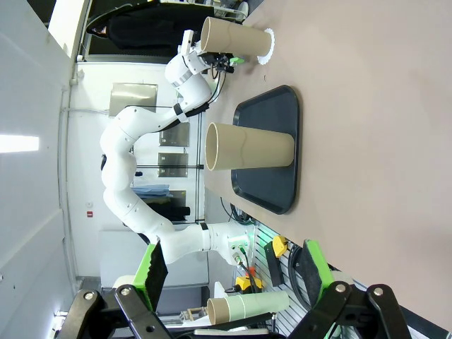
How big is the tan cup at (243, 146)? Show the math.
Real size ≈ 16.9 cm
Edge pixels: (205, 146), (294, 146)
Size in the image = 294 - 205 = 89 px
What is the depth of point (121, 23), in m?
2.005
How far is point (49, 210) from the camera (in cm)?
316.7
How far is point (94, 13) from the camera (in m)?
3.540
